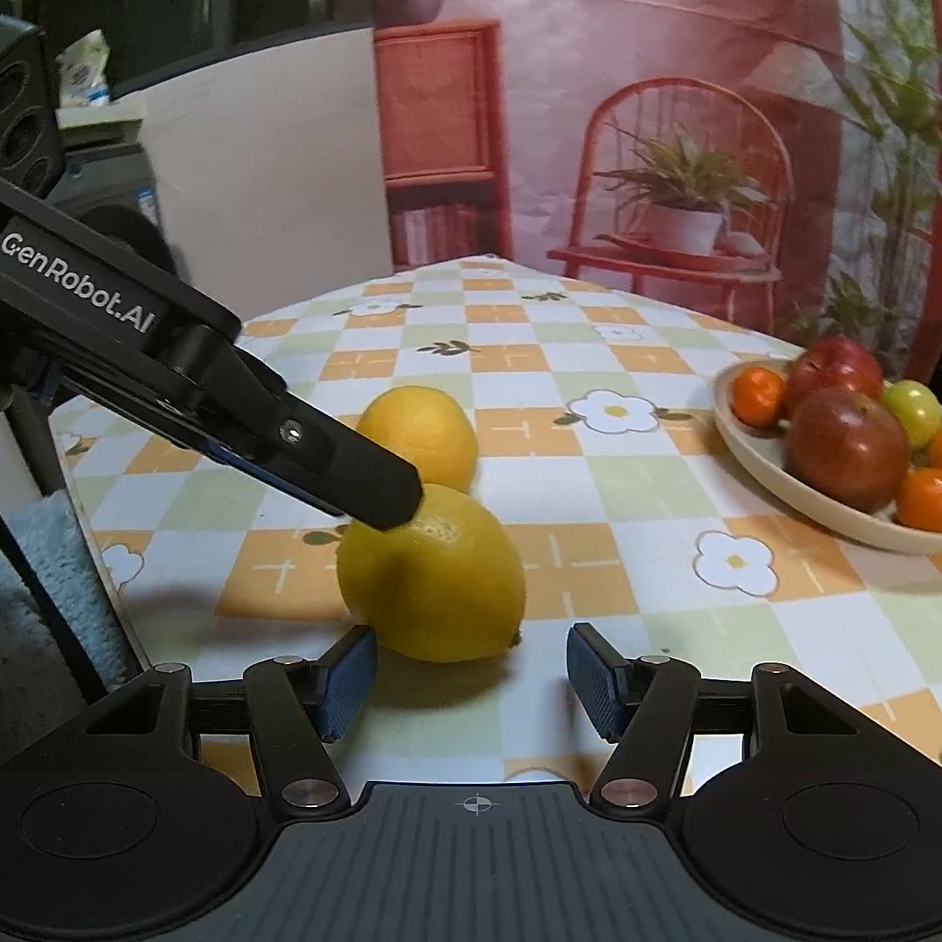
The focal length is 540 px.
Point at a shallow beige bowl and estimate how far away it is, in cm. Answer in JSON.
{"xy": [885, 528], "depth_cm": 18.2}
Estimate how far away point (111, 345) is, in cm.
7.3
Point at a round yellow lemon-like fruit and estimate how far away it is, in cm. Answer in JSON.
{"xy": [437, 584], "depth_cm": 14.7}
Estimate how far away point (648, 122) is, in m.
0.71
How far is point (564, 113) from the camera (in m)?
0.71
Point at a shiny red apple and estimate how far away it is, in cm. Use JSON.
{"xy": [844, 443], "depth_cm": 19.2}
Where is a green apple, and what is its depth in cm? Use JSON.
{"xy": [913, 404], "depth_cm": 24.7}
